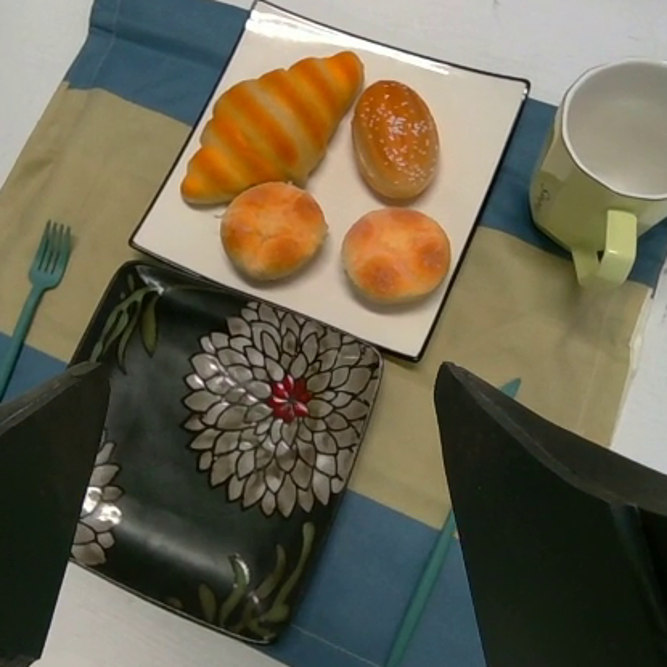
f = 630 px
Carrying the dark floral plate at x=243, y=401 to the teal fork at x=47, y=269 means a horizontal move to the left in the frame.
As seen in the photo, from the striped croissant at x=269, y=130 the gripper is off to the right.
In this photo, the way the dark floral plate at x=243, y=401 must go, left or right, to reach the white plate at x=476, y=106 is right.
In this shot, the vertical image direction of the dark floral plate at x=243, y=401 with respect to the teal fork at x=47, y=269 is down.
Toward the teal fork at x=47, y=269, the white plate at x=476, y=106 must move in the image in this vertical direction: down.
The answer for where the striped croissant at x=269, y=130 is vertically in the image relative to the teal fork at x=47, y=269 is up.
